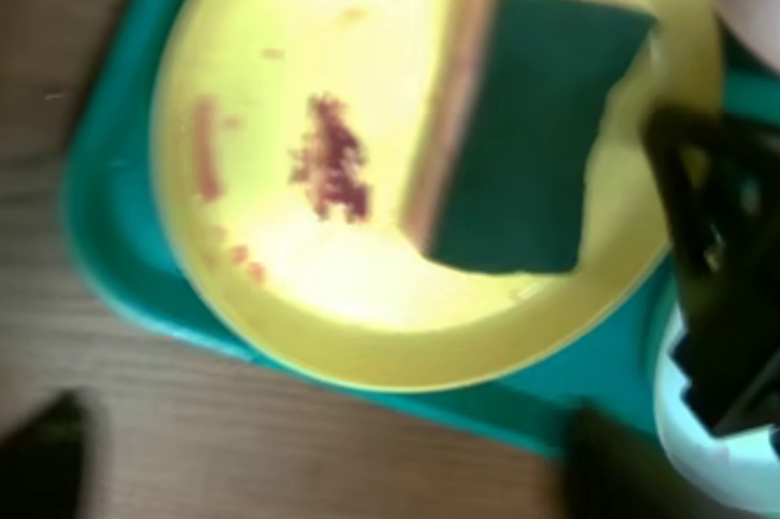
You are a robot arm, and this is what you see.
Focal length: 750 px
Operator: How far to the side of the end effector does the sponge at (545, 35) lie? [millimeters] Digits only. Use signs: + is right.
Robot: 65
Operator: How far ahead, along the approach direction, is the sponge from the gripper fingers? [millimeters] Digits only.
Robot: 143
